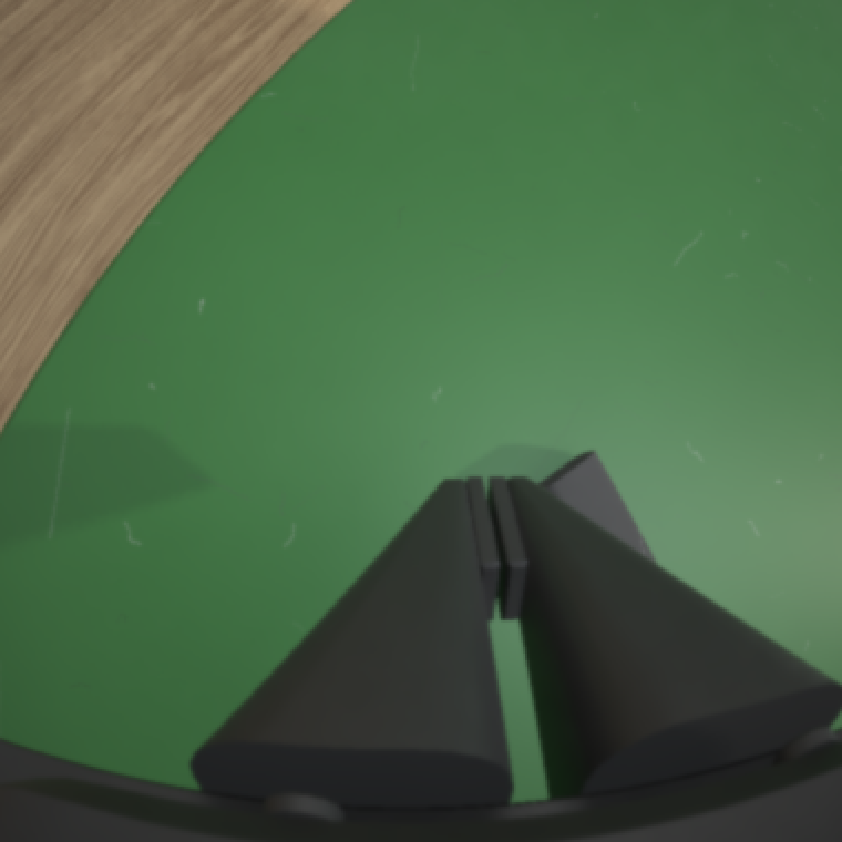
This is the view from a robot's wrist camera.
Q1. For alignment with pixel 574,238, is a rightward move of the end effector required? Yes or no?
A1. yes

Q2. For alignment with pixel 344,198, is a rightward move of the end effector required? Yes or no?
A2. no

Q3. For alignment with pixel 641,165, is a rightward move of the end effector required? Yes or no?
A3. yes

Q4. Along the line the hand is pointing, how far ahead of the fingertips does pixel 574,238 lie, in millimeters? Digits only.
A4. 58

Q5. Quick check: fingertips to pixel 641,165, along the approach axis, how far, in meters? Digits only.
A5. 0.078

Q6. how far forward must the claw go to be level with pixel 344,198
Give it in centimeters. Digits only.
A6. 5.1

